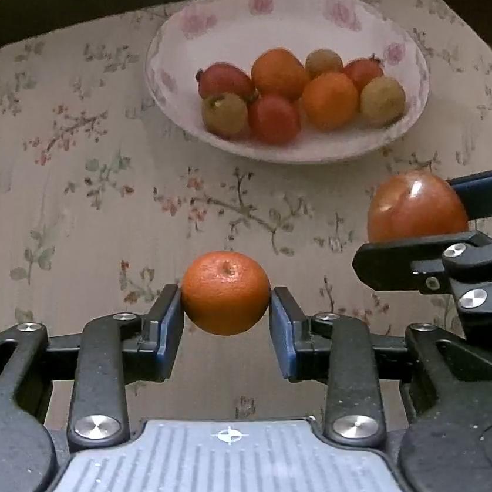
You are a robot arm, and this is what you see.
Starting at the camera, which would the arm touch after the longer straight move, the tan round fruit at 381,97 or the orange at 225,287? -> The tan round fruit.
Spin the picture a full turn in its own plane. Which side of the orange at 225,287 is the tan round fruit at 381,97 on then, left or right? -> Right.
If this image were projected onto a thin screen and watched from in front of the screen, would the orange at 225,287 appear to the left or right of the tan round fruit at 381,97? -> Left.
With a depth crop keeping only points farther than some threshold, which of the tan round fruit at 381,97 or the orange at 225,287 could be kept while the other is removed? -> The tan round fruit.
